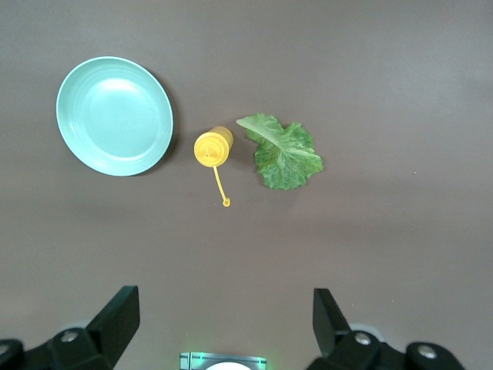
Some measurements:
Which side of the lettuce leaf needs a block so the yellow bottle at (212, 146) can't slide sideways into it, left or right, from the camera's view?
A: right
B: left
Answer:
B
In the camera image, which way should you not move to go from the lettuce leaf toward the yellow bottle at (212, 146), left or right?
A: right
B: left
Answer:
A
